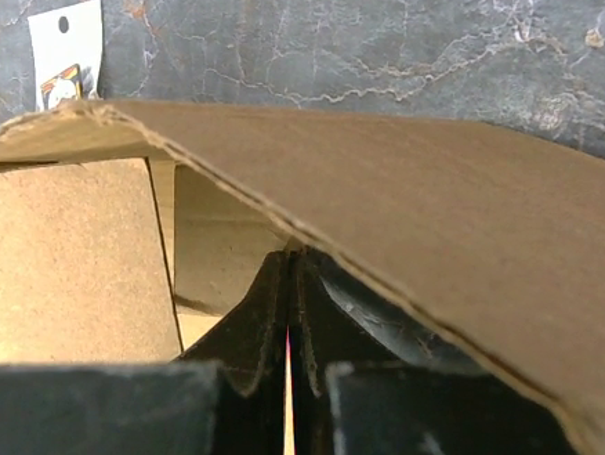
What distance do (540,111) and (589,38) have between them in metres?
0.016

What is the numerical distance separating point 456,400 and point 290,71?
132 millimetres

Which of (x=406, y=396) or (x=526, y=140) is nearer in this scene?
(x=406, y=396)

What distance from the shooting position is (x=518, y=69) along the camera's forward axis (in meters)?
0.109

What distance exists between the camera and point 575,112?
10.3cm

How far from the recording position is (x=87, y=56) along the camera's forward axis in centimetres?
23.4

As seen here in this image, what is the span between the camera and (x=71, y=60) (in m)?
0.243

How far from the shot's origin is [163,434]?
36 mm

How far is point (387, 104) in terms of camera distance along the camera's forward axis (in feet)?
0.432

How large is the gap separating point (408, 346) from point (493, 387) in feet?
0.332

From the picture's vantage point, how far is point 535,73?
0.351ft

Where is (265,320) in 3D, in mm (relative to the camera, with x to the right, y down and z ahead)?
(-7, 17, 99)

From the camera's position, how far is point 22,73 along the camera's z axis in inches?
11.58

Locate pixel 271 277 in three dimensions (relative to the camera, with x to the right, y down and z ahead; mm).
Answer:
(-7, 11, 123)

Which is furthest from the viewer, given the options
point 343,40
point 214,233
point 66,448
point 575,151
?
point 214,233

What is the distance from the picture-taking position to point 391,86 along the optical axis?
0.427ft

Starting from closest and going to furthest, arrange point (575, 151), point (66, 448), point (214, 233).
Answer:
point (66, 448)
point (575, 151)
point (214, 233)

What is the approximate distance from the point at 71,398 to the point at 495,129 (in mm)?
97

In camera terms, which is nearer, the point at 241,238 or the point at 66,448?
the point at 66,448

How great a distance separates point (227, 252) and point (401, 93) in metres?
0.071

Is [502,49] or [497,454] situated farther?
[502,49]

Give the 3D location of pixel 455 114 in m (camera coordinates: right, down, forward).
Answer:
(0.034, -0.025, 0.120)

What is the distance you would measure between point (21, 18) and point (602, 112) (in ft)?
0.982
